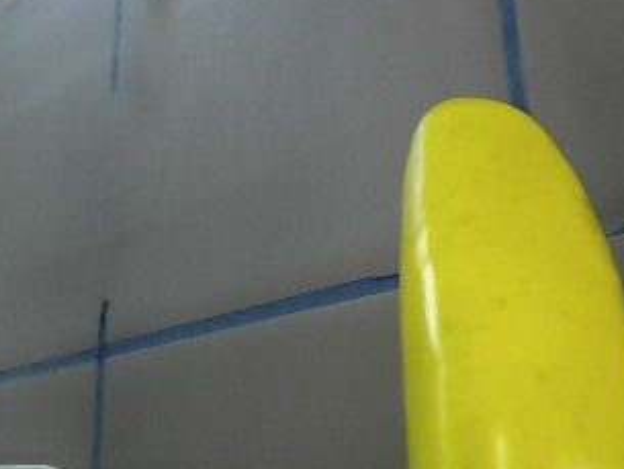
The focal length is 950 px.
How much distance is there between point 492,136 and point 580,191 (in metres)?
0.021

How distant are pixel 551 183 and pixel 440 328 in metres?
0.041

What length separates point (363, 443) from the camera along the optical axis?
1.666ft

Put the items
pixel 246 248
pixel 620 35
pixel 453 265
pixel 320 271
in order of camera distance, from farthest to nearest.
pixel 246 248 → pixel 320 271 → pixel 620 35 → pixel 453 265

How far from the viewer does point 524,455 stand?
14.0 cm

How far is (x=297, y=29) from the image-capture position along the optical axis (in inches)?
23.81

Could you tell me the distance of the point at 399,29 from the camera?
1.735 feet

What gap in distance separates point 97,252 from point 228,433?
0.225 meters

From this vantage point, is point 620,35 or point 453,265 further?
point 620,35

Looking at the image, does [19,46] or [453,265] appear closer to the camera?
[453,265]

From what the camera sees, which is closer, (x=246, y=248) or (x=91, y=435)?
(x=246, y=248)

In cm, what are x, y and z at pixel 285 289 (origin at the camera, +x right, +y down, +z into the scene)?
(-1.5, 3.2, 57.7)

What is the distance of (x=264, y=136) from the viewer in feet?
2.021

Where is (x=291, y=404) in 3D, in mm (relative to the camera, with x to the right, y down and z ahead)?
(-11, 96, 558)

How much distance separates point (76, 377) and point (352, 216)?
31.6cm

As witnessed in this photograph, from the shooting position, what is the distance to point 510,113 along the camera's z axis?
0.652 feet

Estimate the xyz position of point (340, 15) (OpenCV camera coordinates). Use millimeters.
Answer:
(17, -134, 573)

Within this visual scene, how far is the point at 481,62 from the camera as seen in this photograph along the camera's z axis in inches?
18.80

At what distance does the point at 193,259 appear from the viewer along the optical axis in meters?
0.658

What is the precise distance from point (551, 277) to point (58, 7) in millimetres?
814

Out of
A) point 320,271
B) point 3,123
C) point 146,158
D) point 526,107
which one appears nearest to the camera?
point 526,107

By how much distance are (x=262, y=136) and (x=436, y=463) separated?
48.2 centimetres

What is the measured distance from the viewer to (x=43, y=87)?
89.0cm
